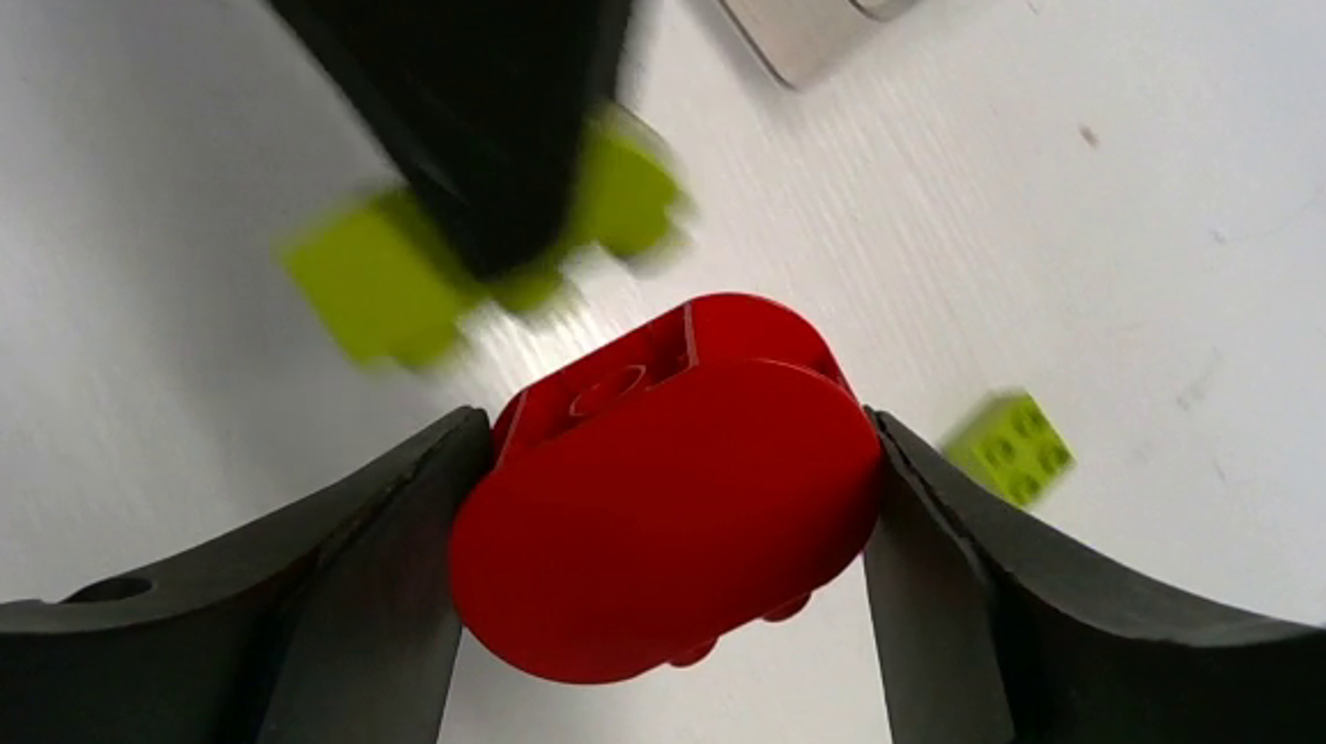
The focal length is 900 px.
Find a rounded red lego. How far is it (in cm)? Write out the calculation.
Location: (681, 485)
Edge pixels: (459, 606), (853, 398)
Apparent span = sqrt((853 - 459)^2 + (606 - 398)^2) = 446 px
Real span: about 6.2 cm
Depth = focal length * real span / apparent span = 900 * 6.2 / 446 = 12.5 cm
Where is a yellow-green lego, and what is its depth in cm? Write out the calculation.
Location: (1010, 446)
Edge pixels: (978, 416), (1049, 487)
Apparent span = sqrt((1049 - 978)^2 + (487 - 416)^2) = 100 px
Real span: about 3.4 cm
Depth = focal length * real span / apparent span = 900 * 3.4 / 100 = 30.6 cm
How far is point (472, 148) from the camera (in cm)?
9.8
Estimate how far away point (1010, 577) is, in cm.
8.2
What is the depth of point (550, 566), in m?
0.124
